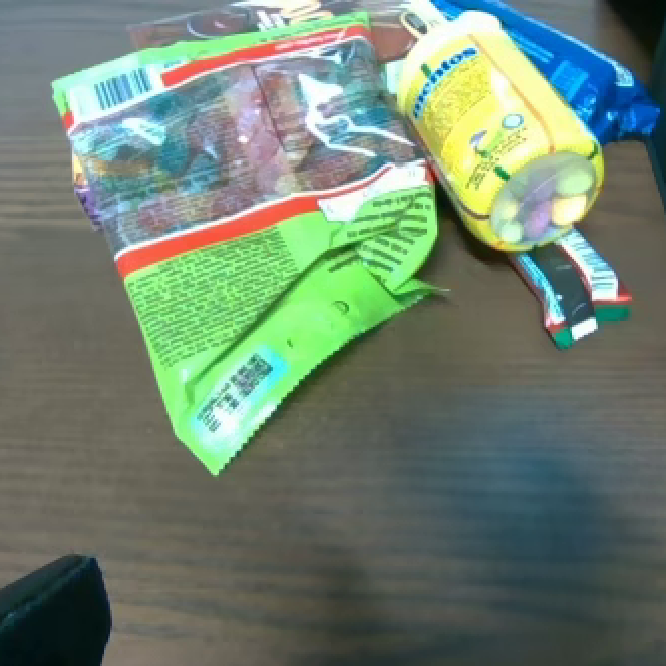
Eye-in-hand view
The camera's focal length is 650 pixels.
[request] Please give the horizontal and the vertical move that line up the jaws with the blue packet at (598,87). Give it in inches. No need to be exact. Use a full sentence.
[reply] Aiming the tool tip at the blue packet at (598,87) without moving forward requires 4 inches right and 2 inches up.
[request] How far ahead of your fingertips is the green snack packet at (340,301), counting only the way the gripper faces? Give it in inches. No need to be exact. Use a full sentence.
[reply] For the fingertips to be even with the green snack packet at (340,301), the arm must advance 6 inches.
[request] is the green snack packet at (340,301) left of the jaws
[reply] yes
[request] How far ahead along the tool axis is the blue packet at (598,87) from the TCP? Give it in inches. No need to be exact. Use a full sentence.
[reply] The forward offset of the blue packet at (598,87) from the gripper's fingertips along the approach axis is 10 inches.
